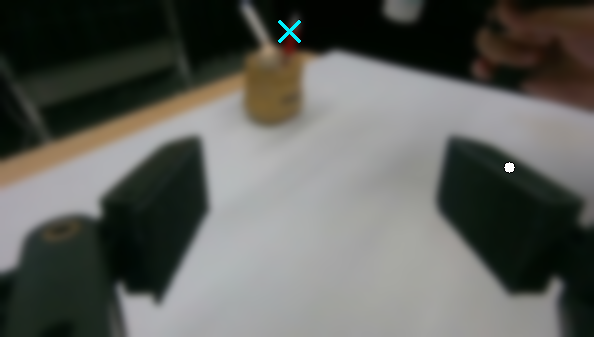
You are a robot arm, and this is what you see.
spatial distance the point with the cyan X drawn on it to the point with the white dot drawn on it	12.3 in.
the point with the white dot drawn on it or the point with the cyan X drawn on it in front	The point with the white dot drawn on it.
